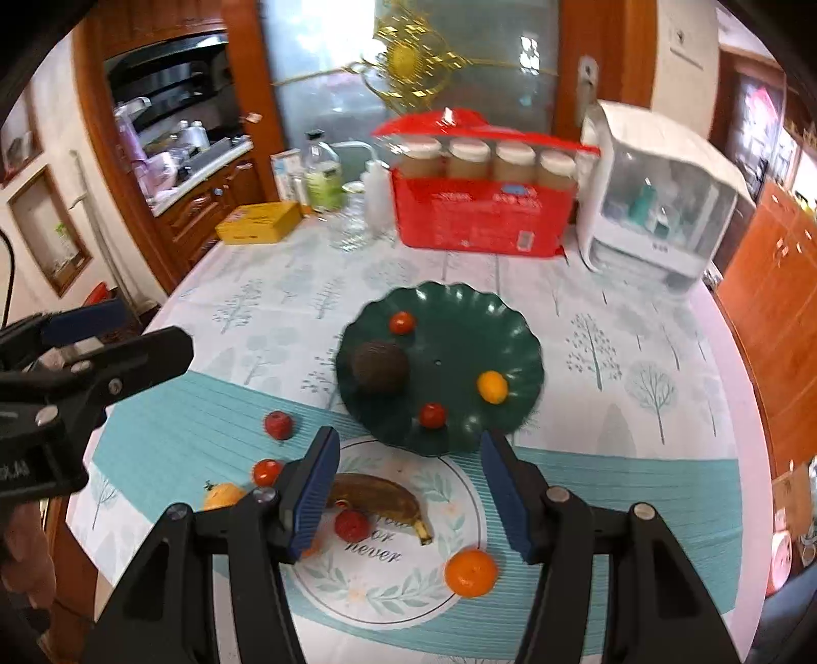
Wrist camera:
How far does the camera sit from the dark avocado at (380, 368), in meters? That's 0.313 m.
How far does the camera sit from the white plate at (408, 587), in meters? That's 0.230 m.
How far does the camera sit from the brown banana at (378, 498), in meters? That's 0.259 m.
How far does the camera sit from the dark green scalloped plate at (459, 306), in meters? That's 0.418 m.
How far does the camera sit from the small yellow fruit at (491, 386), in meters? That's 0.323 m.
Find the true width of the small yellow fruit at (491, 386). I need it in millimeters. It measures about 34 mm.
